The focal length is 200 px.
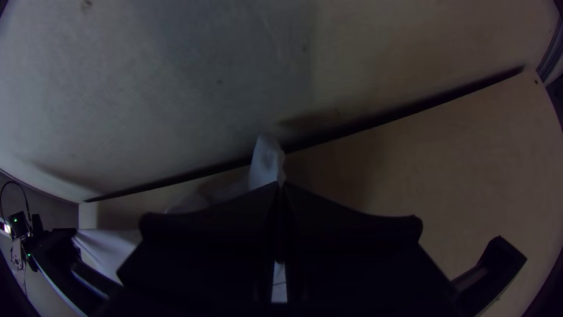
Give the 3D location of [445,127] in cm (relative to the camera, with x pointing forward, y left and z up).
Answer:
(12.9, -14.0, 0.6)

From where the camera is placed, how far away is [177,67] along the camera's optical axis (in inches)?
3.84

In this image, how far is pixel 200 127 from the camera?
15.6 cm

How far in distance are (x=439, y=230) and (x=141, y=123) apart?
0.825ft

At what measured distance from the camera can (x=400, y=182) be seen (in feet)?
0.436

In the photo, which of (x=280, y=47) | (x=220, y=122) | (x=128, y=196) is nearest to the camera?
(x=280, y=47)

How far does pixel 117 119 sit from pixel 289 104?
5.56 inches

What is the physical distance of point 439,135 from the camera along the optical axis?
0.426 feet

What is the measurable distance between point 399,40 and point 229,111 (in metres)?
0.123

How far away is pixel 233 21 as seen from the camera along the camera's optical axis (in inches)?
3.16

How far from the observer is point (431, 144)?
0.131 meters

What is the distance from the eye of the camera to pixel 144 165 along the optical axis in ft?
0.688

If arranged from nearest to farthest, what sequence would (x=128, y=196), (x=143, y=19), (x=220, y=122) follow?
(x=143, y=19) → (x=220, y=122) → (x=128, y=196)

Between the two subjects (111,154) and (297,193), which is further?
(111,154)

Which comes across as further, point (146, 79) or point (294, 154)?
point (294, 154)

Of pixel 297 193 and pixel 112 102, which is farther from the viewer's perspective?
pixel 112 102

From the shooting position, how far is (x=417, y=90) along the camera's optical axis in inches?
5.47

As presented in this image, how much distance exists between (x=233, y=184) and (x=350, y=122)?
121mm

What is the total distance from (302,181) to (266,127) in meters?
0.054

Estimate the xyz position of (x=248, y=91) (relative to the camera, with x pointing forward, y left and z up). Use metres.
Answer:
(0.126, 0.020, 0.027)

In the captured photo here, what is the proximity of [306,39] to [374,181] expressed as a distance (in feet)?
0.376

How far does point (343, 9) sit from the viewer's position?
7.9cm

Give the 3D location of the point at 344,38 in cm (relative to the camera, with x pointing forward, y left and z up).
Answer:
(9.5, -3.4, 5.1)
